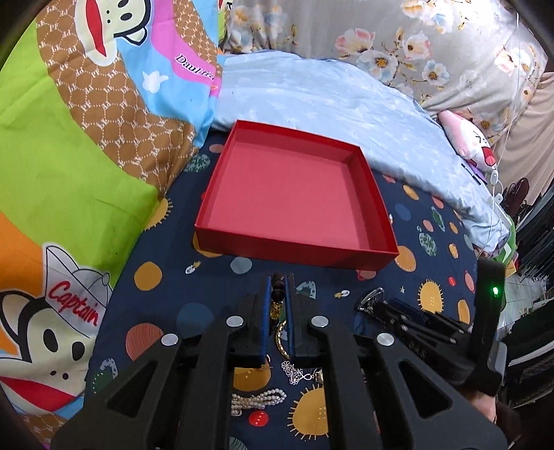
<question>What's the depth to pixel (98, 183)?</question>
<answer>~16.9 centimeters</answer>
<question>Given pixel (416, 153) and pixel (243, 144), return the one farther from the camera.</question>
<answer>pixel (416, 153)</answer>
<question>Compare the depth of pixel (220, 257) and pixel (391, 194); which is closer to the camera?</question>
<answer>pixel (220, 257)</answer>
